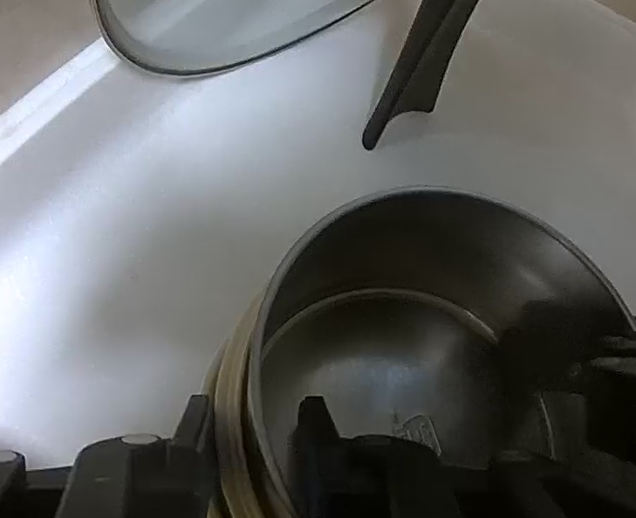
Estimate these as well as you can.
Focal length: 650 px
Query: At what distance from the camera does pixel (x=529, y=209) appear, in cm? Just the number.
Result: 35.1
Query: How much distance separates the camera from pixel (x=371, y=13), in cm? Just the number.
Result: 43.7
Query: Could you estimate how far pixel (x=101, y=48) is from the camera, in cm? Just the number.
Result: 27.0
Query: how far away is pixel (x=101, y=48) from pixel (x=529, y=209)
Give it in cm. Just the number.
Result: 24.0
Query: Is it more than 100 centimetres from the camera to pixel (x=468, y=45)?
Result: no
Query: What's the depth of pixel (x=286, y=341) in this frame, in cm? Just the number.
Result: 17.6
